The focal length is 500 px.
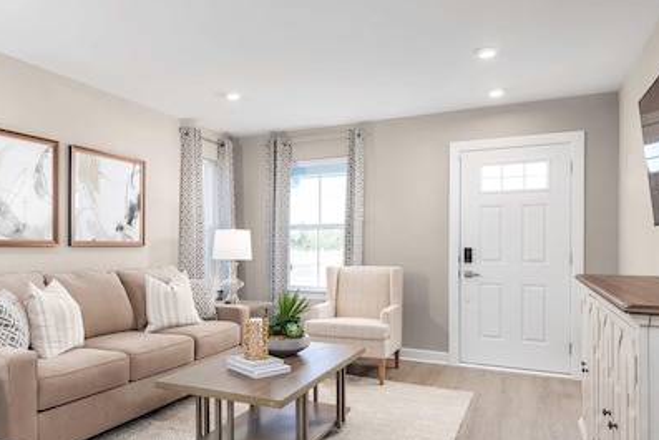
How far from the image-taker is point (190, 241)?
4.80 m

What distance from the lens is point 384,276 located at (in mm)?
4712

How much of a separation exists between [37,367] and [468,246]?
3.68 m

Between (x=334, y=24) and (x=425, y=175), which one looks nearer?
(x=334, y=24)

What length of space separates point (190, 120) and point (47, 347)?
2.89 meters

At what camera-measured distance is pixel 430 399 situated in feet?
12.0

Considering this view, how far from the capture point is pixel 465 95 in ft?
14.4

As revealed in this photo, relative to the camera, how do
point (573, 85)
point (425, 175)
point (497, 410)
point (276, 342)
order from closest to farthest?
point (276, 342)
point (497, 410)
point (573, 85)
point (425, 175)

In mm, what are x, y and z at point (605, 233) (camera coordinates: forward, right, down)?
(4361, 2260, 121)

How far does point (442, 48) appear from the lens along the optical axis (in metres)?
3.35

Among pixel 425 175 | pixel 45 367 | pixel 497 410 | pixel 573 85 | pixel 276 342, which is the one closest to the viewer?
pixel 45 367

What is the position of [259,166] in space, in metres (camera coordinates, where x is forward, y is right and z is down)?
(5.61, -0.80, -0.59)

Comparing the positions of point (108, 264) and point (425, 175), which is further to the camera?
point (425, 175)

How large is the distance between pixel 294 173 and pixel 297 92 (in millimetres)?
1492

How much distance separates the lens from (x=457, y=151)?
482 cm

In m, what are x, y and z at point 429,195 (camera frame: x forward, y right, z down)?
(4.94, 0.94, -0.23)

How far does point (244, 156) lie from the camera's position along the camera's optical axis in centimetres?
570

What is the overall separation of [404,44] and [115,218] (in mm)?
2636

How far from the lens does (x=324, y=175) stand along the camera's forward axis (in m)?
5.46

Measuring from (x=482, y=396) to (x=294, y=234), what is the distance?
258cm

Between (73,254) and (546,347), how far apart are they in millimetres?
4024

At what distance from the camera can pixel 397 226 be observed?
505 centimetres

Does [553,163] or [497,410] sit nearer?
[497,410]
